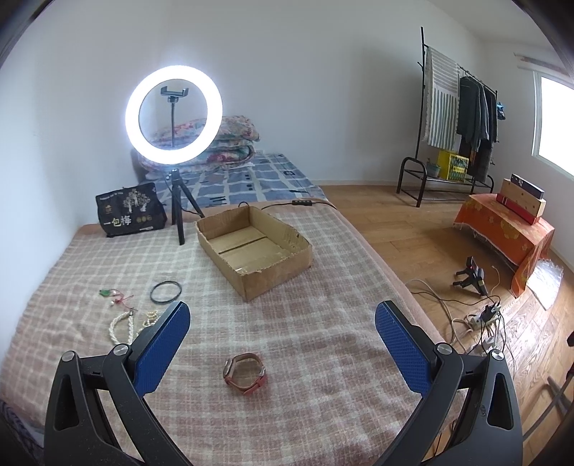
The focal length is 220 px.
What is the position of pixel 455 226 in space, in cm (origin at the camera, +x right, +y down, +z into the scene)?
(132.3, -9.2, 131.2)

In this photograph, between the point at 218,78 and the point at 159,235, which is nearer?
the point at 159,235

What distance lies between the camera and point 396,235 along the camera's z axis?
1.233 metres

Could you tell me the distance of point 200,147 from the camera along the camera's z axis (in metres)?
0.493

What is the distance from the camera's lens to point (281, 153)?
1.680 m

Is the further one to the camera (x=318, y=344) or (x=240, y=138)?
(x=240, y=138)

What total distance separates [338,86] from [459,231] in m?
1.510

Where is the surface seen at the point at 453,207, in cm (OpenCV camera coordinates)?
(170.5, -31.3, 170.4)

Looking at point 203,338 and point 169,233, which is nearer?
point 203,338

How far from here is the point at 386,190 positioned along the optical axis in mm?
1935

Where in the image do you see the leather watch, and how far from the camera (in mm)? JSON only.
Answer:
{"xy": [245, 371], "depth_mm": 272}

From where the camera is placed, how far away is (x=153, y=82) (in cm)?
35.8

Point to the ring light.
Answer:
(173, 115)

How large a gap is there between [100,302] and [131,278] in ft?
0.326

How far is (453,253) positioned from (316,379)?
128.3 cm

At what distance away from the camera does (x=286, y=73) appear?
4.495 ft

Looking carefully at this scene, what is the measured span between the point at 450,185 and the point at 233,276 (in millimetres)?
2710

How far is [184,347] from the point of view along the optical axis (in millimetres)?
296

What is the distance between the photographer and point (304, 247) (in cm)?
46.1

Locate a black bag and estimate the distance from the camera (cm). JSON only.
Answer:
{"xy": [129, 212], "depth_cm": 56.5}

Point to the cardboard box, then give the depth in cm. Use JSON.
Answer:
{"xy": [267, 274], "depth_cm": 38.0}
